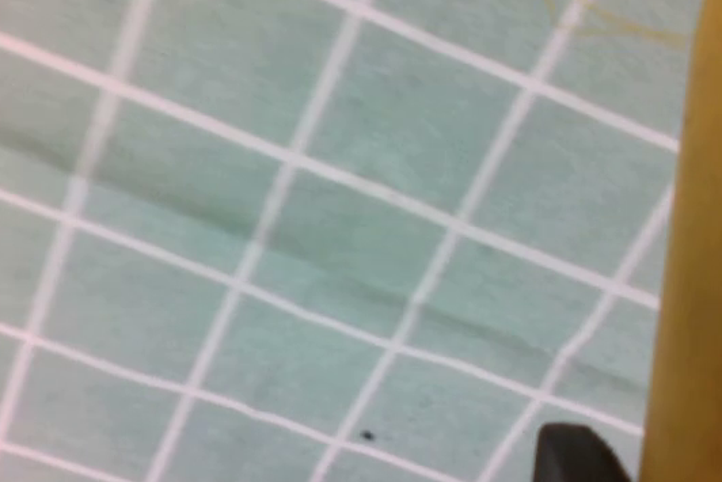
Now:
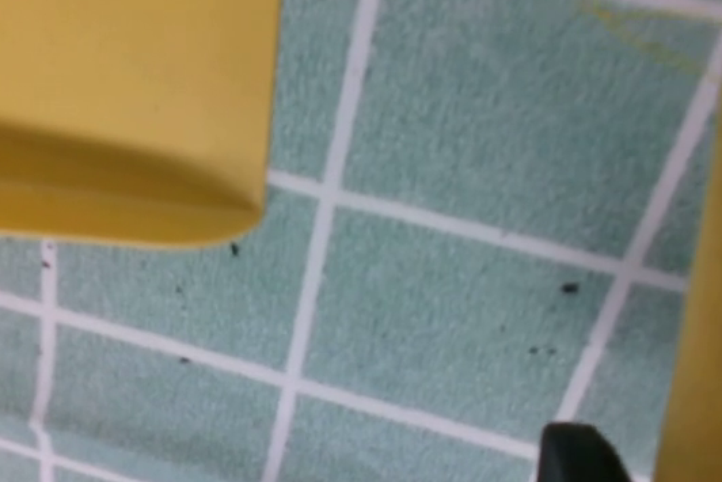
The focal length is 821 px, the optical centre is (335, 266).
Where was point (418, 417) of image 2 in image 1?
[13, 43]
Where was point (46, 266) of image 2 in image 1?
out of view
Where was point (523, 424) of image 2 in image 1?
[92, 52]
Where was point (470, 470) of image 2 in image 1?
[53, 95]
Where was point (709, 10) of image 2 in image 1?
out of view
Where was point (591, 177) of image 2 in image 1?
out of view
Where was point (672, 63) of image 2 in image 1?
out of view
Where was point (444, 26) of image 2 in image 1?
out of view
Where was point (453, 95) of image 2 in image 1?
out of view
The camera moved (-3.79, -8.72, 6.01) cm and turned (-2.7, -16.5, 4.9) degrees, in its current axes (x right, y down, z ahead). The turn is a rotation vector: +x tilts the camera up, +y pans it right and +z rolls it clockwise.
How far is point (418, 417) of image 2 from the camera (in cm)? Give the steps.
Same point in image 1: (13, 43)
Lens distortion: small
Corrected for the turn = (13, 43) rotated by (2.7, 16.5, -4.9) degrees = (244, 35)
Shift in y = 35 − 417 = -382 px
Pixels from centre = 35 − 266 = -231 px
Depth = (focal length × move down − pixels from centre × move ahead) ÷ shift = (821 × (-8.72) − (-231) × 6.01) ÷ (-382) = (-7159.12 − (-1388.31)) ÷ (-382) = -5770.81 ÷ (-382) = 15.1 cm
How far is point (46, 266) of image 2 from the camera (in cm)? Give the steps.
Same point in image 1: out of view, so can't triangulate
Estimated depth ≈ 15.3 cm
